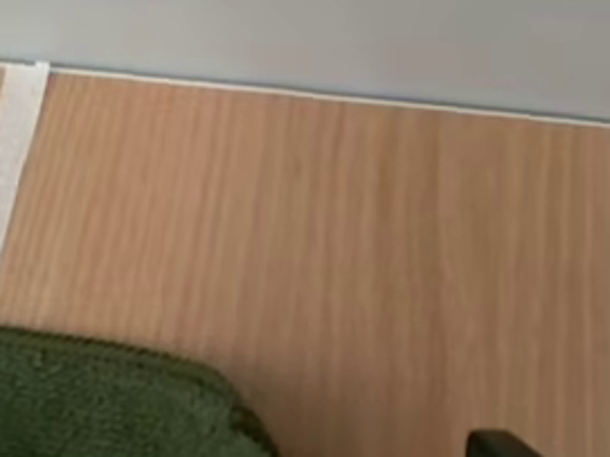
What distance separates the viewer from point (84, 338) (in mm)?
199

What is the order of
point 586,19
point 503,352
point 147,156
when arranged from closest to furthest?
1. point 586,19
2. point 503,352
3. point 147,156

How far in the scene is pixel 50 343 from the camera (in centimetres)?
19.9

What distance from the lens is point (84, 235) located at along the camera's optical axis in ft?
0.686

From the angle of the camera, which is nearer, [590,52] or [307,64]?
[590,52]

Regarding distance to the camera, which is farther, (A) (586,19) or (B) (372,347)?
(B) (372,347)

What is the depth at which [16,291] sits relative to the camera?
206 mm

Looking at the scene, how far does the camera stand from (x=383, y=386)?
0.629ft

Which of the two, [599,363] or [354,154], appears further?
[354,154]

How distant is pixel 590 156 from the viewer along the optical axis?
0.672 ft

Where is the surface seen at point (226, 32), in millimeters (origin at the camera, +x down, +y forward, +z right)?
(-44, 196, -18)

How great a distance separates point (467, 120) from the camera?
0.690 feet

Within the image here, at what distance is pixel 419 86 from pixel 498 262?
45mm

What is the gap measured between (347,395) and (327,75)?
7.5cm

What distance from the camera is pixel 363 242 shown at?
0.203 meters

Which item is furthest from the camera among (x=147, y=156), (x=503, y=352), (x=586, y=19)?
(x=147, y=156)

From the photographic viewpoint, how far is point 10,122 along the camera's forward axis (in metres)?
0.220

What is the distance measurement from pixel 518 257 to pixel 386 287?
0.031 meters

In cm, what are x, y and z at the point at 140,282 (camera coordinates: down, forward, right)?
(1.3, 20.4, -3.8)

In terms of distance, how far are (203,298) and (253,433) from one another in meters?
0.034

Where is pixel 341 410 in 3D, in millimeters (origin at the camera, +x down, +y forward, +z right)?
(40, 191, 8)

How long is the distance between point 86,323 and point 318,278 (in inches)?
2.14

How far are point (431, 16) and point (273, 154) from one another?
54 mm
